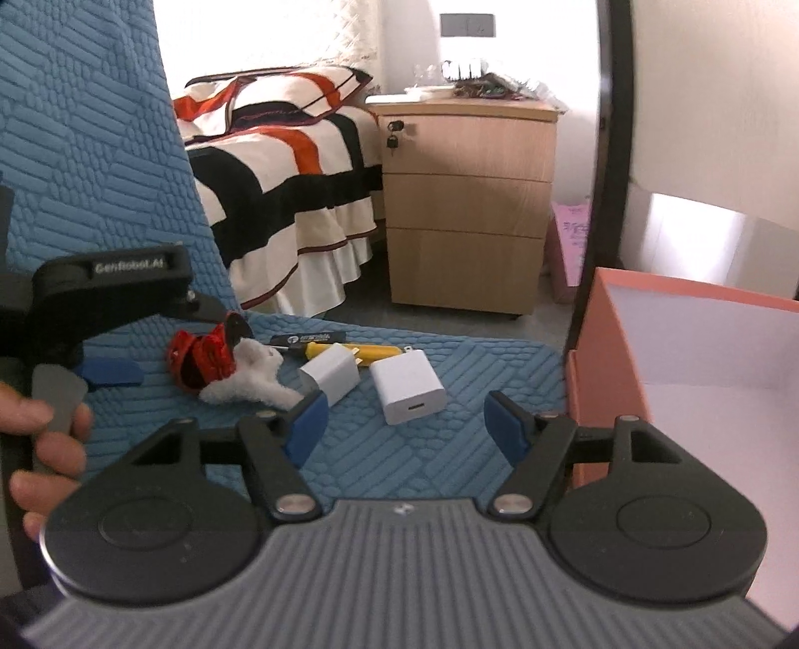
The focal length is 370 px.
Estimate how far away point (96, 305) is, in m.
0.137
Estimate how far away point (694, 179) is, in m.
0.231
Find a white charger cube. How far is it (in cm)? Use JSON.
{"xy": [409, 386], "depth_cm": 30.2}
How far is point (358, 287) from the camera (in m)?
1.199
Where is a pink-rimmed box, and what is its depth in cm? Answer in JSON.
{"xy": [697, 359], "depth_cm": 28.0}
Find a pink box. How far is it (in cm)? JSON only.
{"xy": [567, 235], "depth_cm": 106.7}
